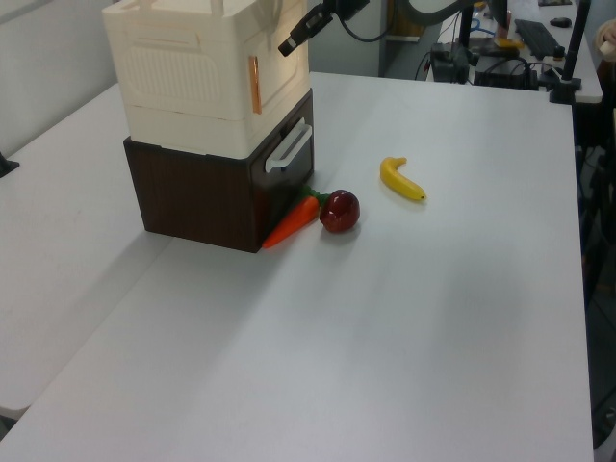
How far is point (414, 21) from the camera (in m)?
0.865
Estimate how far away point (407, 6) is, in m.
0.845
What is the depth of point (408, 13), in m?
0.857
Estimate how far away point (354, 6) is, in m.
0.965
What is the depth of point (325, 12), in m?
0.973
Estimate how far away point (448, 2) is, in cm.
82.6
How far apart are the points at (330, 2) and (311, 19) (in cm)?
4.1
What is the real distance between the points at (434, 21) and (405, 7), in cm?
4.7
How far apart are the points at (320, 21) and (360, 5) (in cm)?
7.1
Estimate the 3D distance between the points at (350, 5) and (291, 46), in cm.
13.6
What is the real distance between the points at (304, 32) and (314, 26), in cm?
2.6
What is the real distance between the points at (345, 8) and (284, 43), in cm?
13.4
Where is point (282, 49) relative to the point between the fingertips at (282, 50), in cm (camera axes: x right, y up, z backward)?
0.1, -0.3, 1.5
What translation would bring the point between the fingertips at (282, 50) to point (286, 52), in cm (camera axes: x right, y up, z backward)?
0.8, -0.8, 1.5
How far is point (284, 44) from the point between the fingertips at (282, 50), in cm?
2.2
